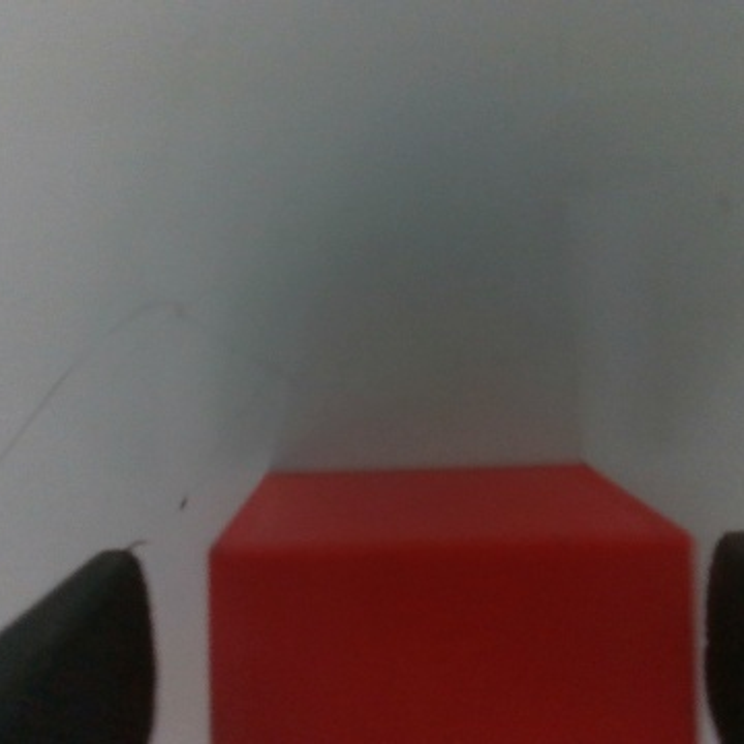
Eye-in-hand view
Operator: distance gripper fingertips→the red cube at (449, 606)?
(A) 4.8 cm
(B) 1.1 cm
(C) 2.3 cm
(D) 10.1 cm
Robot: (B) 1.1 cm
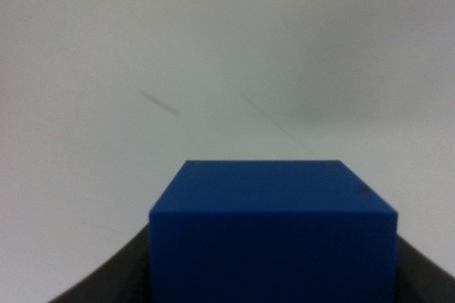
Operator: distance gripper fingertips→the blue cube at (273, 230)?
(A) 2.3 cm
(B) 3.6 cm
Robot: (A) 2.3 cm
